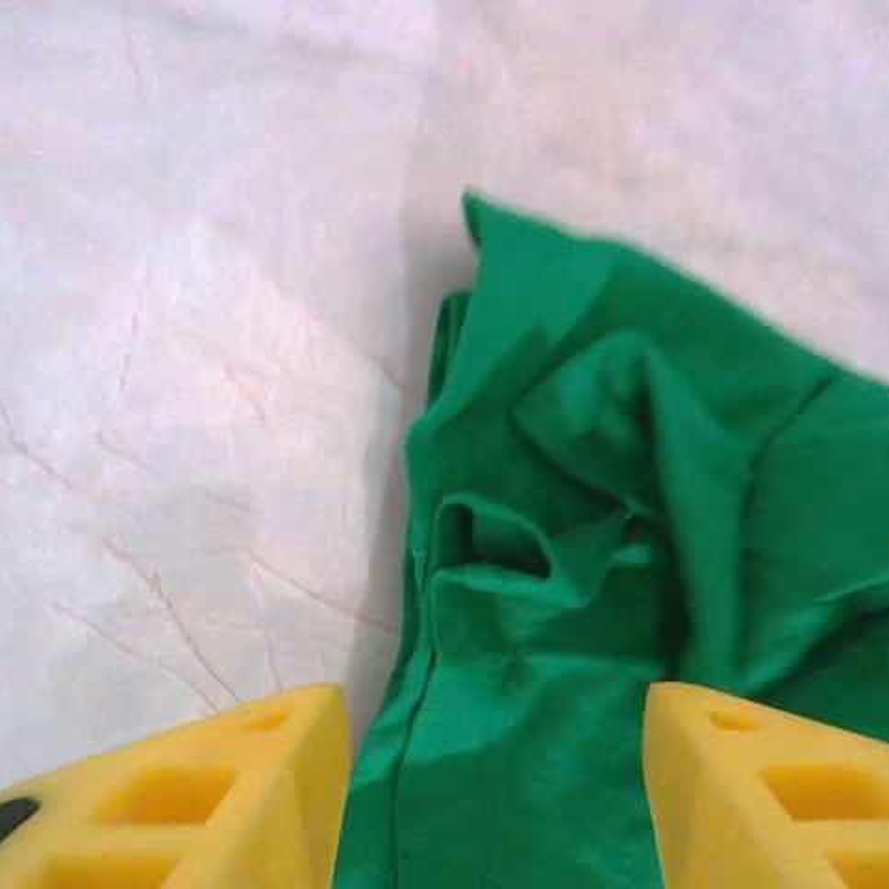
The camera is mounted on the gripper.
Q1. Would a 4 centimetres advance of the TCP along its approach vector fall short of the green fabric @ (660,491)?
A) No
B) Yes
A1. B

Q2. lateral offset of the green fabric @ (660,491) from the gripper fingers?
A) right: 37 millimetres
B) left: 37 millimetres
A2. A

